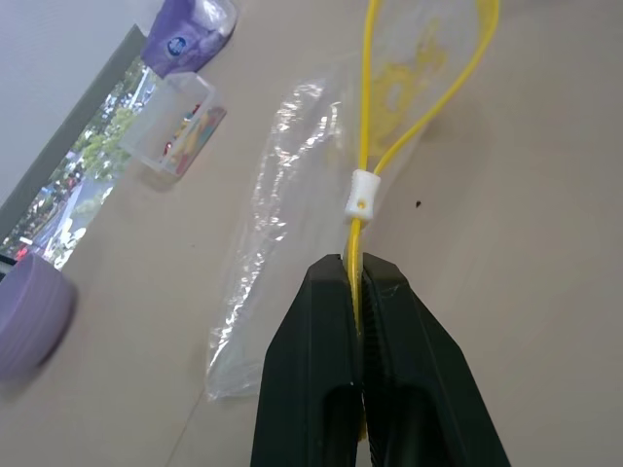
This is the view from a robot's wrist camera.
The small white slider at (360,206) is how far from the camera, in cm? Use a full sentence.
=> Seen from the camera, the small white slider at (360,206) lies at a depth of 9.0 centimetres.
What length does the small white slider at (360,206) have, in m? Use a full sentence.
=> At full length, the small white slider at (360,206) measures close to 0.011 metres.
